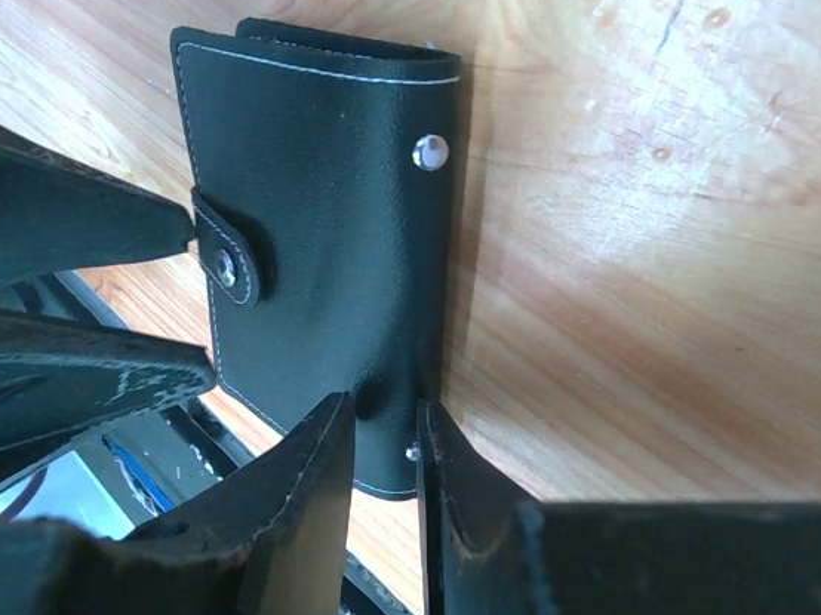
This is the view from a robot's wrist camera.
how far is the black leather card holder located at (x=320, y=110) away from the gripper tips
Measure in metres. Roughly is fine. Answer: Around 0.07 m
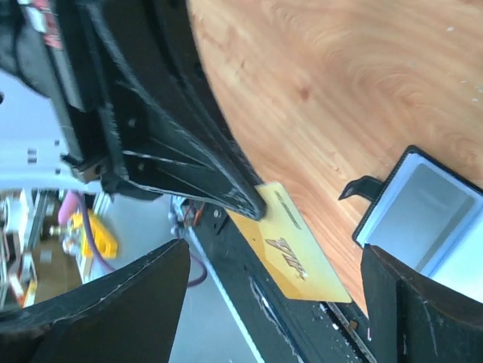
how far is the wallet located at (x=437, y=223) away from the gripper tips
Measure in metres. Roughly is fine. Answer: Around 0.19 m
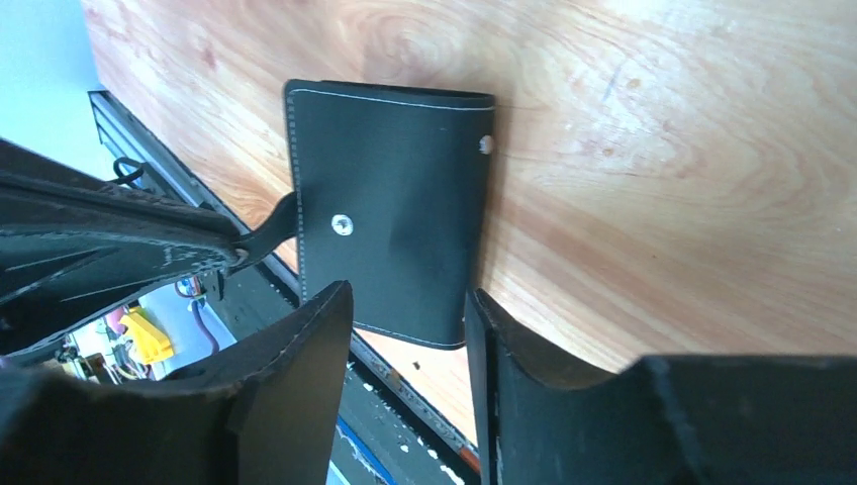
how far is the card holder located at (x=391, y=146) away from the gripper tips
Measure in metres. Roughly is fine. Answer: Around 0.05 m
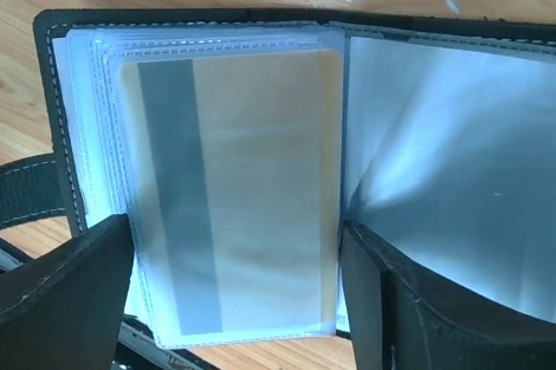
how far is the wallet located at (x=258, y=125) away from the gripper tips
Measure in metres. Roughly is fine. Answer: Around 0.04 m
